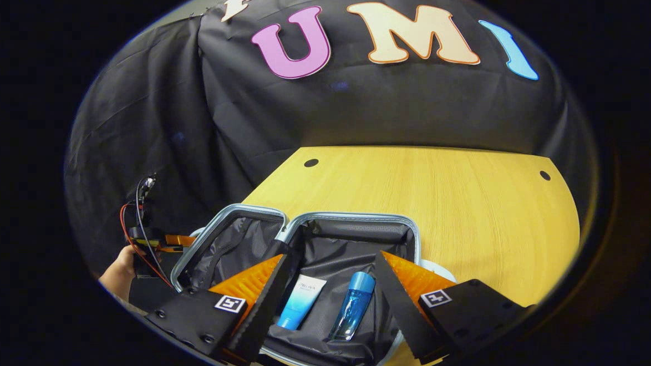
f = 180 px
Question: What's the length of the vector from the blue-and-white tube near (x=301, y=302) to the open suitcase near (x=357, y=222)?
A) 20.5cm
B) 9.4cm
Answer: A

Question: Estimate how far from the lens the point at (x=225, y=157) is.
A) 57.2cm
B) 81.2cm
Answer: B

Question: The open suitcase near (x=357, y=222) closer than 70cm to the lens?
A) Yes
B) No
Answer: A

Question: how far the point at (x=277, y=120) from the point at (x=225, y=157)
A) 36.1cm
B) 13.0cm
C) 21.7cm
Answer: A

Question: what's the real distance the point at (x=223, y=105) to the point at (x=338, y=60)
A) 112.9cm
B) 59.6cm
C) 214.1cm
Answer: B

